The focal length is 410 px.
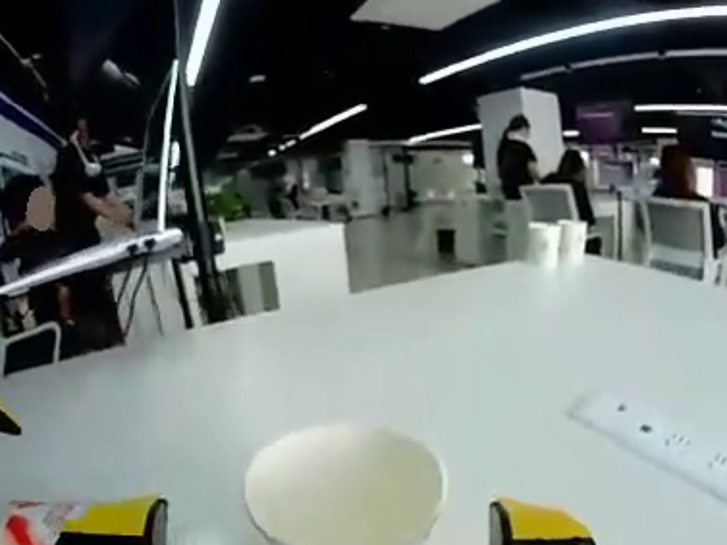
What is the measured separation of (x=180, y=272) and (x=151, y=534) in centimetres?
155.5

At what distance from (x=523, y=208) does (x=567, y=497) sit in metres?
3.050

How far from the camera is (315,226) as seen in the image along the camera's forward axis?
2123mm

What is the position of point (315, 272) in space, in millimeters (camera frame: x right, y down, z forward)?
(-245, -1, 2078)

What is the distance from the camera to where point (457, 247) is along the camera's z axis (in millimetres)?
4710

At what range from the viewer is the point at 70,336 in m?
1.403

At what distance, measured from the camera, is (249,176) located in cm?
499.4

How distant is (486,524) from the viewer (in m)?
0.183

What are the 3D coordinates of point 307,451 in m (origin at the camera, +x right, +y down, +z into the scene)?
(-0.022, 0.072, 0.151)

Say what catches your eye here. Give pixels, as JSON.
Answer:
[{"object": "white power strip", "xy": [718, 478]}, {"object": "white paper cup", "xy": [346, 519]}]

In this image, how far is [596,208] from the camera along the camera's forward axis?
9.719 ft

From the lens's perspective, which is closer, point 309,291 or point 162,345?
point 162,345

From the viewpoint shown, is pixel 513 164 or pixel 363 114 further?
pixel 363 114

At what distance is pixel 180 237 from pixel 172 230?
0.017 meters

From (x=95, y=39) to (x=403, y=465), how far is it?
0.825 metres

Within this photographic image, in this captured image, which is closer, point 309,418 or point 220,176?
point 309,418

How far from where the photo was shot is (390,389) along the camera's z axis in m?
0.348

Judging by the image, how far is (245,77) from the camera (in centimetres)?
466.8
